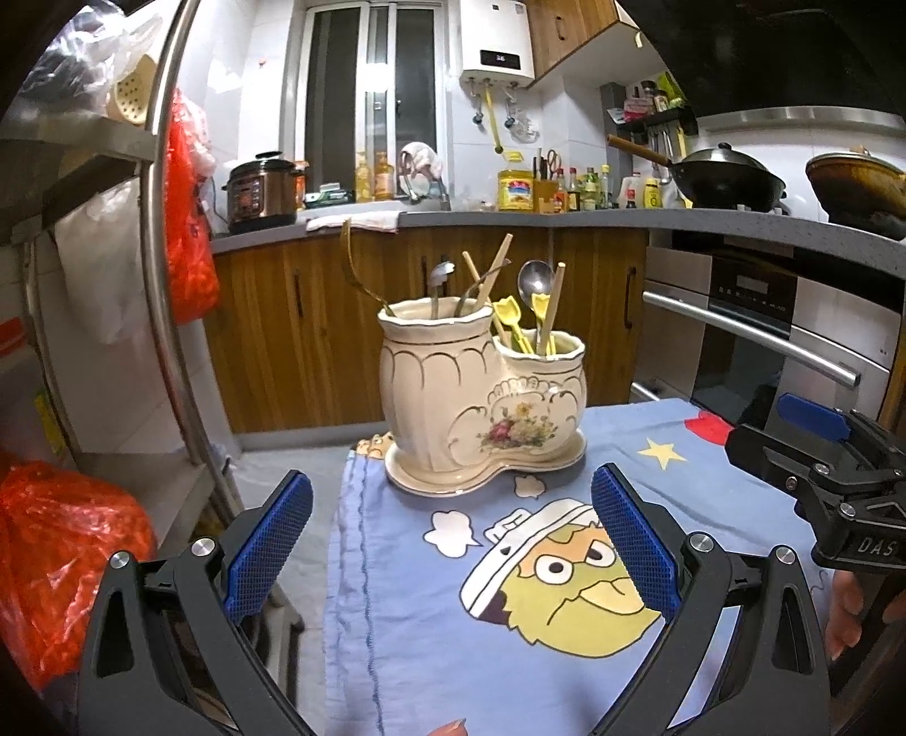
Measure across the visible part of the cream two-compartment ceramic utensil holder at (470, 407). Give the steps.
Actual size ≈ 16.2 cm
Edge pixels: (381, 399), (586, 390)
Size in pixels = √((586 - 381)² + (399 - 390)²) = 205 px
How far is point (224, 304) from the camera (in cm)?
94.6
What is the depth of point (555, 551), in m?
0.222
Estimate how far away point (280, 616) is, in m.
0.513
